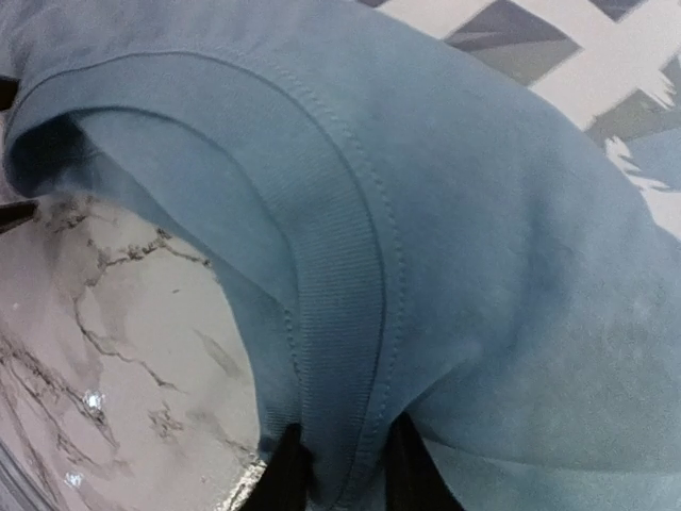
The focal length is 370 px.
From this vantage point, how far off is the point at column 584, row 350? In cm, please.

Approximately 7.6 cm.

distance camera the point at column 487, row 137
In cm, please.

The point at column 487, row 137 sits about 8.0 cm away.

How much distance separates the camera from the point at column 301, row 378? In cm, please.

Maybe 8.6 cm.

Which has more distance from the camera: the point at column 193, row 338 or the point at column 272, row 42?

The farther one is the point at column 193, row 338.

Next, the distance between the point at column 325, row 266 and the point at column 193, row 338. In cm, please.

~5.7 cm

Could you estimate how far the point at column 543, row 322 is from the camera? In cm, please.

I'd say 7.9 cm.

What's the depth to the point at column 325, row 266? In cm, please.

Looks like 8.3 cm.

